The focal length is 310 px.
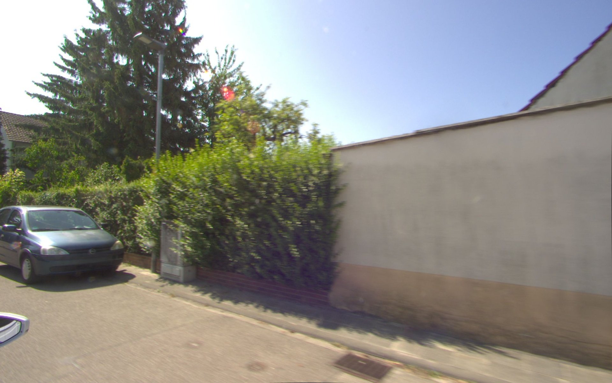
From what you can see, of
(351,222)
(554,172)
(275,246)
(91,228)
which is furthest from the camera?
(91,228)

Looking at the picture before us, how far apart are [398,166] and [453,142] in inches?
28.1

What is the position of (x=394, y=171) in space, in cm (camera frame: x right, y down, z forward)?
(118, -34, 420)

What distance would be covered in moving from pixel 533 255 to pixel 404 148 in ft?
5.99

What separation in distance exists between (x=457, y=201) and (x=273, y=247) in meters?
2.75

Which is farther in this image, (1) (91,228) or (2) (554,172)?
(1) (91,228)

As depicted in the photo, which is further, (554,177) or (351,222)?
(351,222)

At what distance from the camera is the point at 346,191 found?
4.60 meters

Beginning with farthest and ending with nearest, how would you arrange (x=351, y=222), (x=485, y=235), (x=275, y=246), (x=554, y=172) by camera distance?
(x=275, y=246), (x=351, y=222), (x=485, y=235), (x=554, y=172)

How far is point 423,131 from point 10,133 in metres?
37.5

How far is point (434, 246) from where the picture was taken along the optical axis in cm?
385

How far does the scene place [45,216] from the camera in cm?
787

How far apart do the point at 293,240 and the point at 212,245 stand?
74.2 inches

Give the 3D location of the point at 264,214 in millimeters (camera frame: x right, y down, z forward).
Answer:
(-700, 271, 5169)

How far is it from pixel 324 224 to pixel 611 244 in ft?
10.1

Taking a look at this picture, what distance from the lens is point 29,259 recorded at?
5941mm

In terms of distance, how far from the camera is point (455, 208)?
12.3 feet

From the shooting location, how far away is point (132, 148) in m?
19.1

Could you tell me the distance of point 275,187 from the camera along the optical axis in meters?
5.07

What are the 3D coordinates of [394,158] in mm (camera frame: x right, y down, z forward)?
(1172, -501, 4187)

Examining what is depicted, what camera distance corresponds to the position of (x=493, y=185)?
11.6 feet

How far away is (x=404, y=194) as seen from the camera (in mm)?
4103

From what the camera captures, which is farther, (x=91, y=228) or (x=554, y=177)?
(x=91, y=228)
